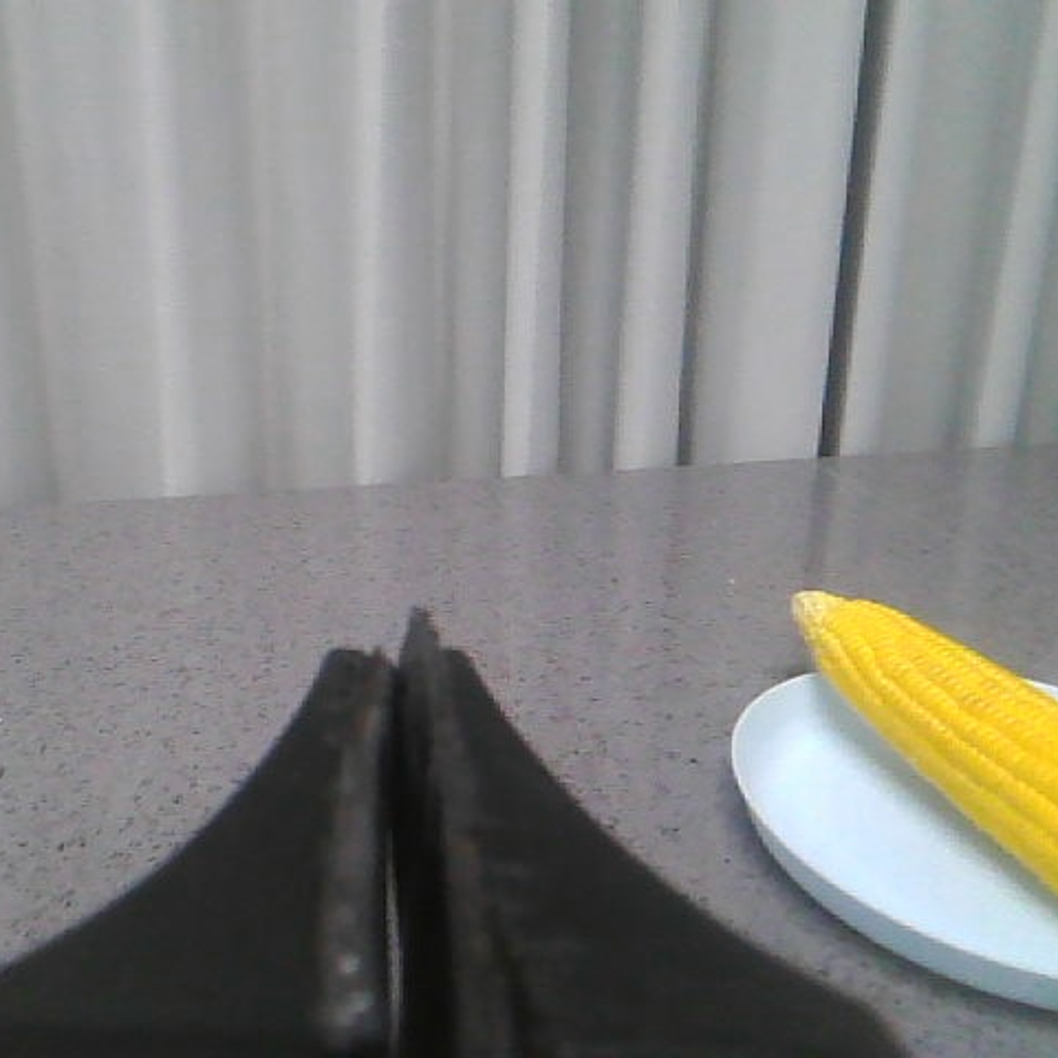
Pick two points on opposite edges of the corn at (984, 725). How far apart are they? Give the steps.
Actual size: about 4.9 cm
Edges: (932, 783), (1026, 680)
Size in pixels = sqrt((1026 - 932)^2 + (783 - 680)^2) = 139 px
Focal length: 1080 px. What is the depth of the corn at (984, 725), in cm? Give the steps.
Depth = focal length * actual size / size in pixels = 1080 * 4.9 / 139 = 38.1 cm
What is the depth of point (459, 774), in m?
0.086
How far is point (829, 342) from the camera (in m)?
0.803
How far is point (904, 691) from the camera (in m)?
0.393
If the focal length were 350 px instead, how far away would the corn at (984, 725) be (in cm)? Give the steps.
Depth = focal length * actual size / size in pixels = 350 * 4.9 / 139 = 12.3 cm
